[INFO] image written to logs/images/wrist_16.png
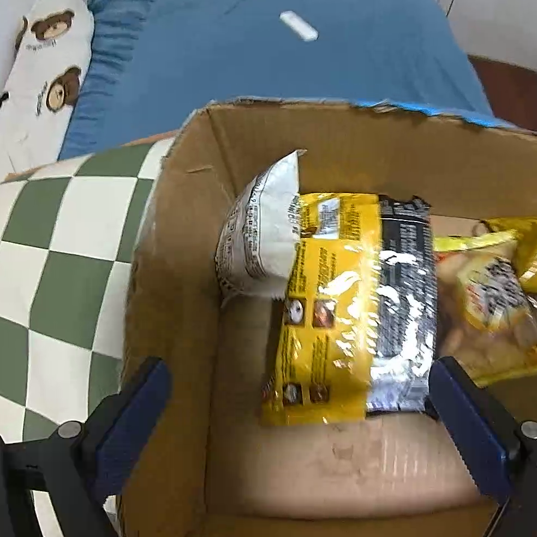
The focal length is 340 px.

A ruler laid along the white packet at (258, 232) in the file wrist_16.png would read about 7.3 centimetres.
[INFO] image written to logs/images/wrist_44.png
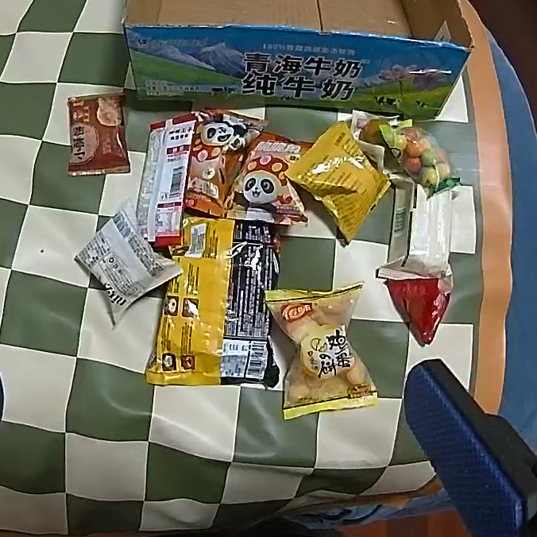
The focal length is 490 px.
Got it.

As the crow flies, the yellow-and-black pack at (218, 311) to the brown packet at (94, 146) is 21.0 centimetres.
